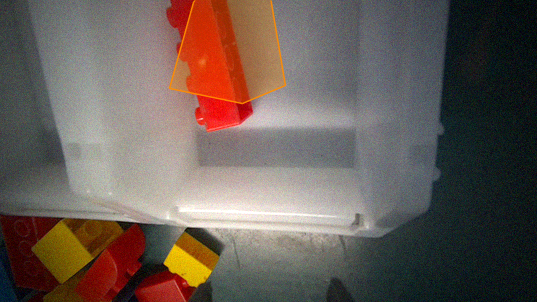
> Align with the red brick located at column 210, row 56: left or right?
left
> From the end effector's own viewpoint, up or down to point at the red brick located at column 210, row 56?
up
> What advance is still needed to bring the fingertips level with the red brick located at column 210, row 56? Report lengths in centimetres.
7.1 cm
